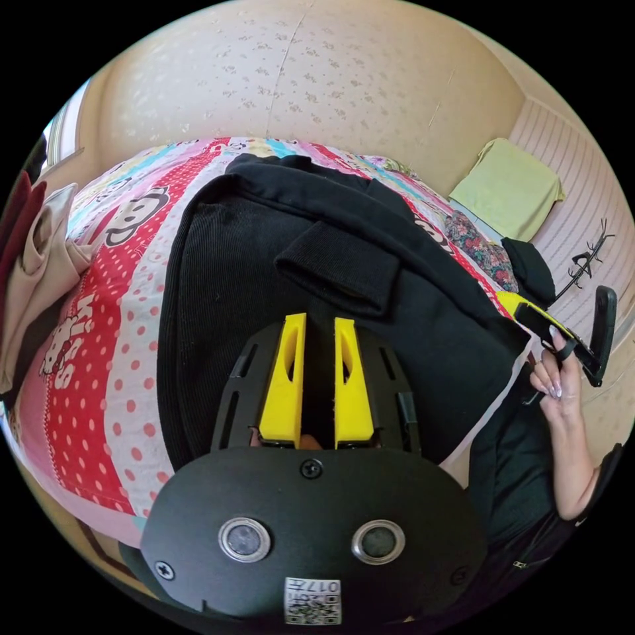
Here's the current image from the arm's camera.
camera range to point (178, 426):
81 millimetres
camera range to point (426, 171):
1367 millimetres
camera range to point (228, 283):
151 millimetres
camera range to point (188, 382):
97 millimetres
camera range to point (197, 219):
187 millimetres
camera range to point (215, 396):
100 millimetres
